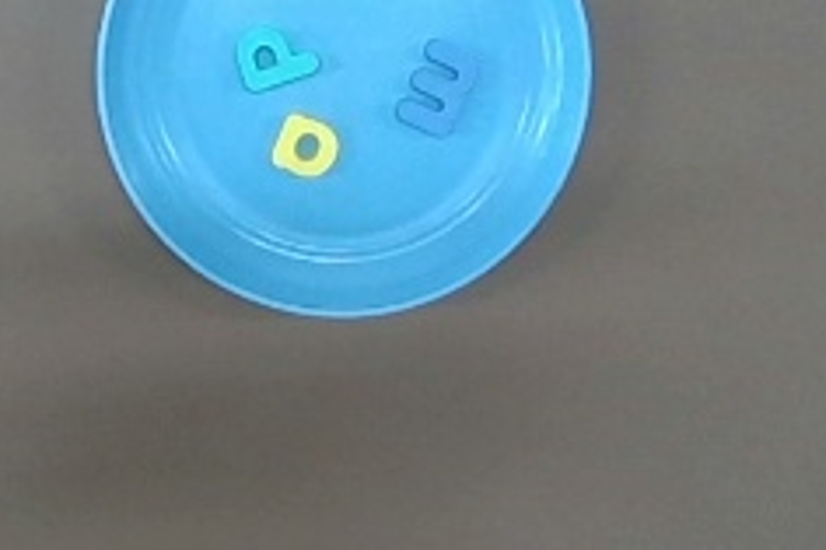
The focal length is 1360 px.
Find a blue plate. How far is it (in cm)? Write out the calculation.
Position in the image: (341, 50)
Edge pixels: (99, 71), (589, 71)
Span in the image = 589 - 99 = 490 px
True span: about 19.5 cm
Distance = focal length * true span / span in the image = 1360 * 19.5 / 490 = 54.1 cm
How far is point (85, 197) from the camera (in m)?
0.57
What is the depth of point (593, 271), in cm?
58.0
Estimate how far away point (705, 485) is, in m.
0.59
